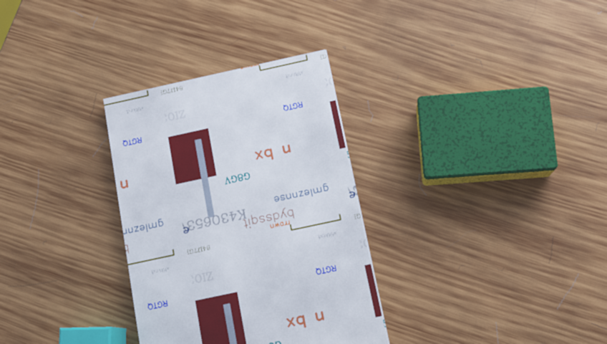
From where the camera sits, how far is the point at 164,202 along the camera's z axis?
23.76 inches

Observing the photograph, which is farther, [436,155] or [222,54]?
[222,54]

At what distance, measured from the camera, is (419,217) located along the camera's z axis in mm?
592

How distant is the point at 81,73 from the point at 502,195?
1.058ft

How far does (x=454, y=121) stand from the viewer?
1.888ft

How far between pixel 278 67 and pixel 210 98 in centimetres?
5.5

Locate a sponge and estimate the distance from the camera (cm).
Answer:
(486, 136), 57.1 cm

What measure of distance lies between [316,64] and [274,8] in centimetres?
5.9

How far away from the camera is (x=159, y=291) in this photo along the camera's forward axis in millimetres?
590

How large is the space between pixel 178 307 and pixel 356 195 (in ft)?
0.477

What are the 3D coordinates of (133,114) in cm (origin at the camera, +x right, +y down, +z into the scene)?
(-12.4, -4.2, 62.0)

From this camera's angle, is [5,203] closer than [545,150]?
No

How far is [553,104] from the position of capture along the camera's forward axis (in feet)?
1.967

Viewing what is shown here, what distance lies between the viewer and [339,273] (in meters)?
0.580

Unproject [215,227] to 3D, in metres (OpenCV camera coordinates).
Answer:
(-0.062, 0.039, 0.596)

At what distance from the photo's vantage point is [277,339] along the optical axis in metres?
0.575

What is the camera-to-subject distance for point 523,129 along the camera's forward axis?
570 mm

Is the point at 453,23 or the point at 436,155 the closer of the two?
the point at 436,155
